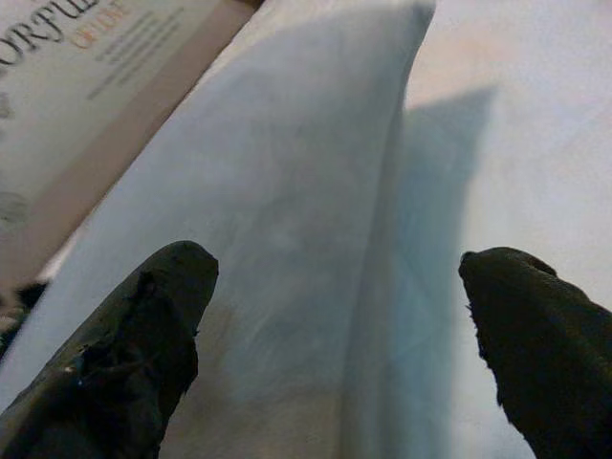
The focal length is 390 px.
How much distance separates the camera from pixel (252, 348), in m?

0.120 metres

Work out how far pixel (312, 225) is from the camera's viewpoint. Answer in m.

0.167 metres

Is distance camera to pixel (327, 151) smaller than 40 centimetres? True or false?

True

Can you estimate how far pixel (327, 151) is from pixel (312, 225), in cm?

4.2 centimetres

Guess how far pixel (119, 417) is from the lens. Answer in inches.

2.4 inches

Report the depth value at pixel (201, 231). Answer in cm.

15.6 centimetres

